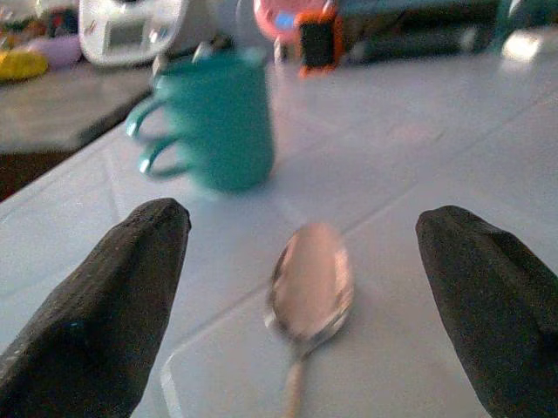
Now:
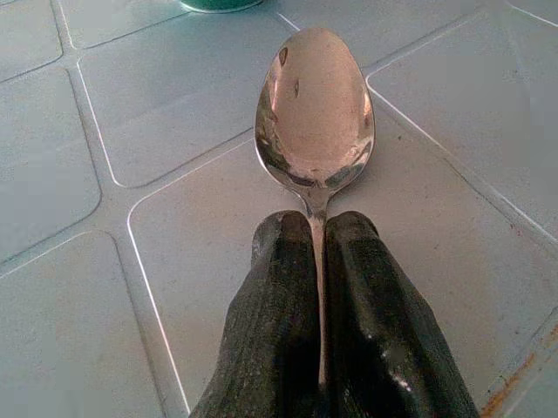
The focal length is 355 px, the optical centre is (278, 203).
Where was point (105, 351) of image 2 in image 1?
out of view
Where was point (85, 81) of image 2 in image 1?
hidden
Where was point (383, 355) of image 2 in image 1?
on the gripper
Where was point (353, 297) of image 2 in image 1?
on the gripper
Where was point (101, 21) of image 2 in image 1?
hidden
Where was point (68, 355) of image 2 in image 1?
out of view
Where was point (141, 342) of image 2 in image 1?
out of view
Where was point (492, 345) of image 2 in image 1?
out of view
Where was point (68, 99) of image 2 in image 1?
hidden
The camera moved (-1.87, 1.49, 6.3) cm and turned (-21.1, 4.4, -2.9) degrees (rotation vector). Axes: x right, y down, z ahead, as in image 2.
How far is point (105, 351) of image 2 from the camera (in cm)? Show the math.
Same point in image 1: out of view, so can't triangulate
Estimated depth ≈ 9.9 cm
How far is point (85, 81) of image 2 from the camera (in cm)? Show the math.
Same point in image 1: hidden, so can't triangulate
Estimated depth ≈ 17.1 cm
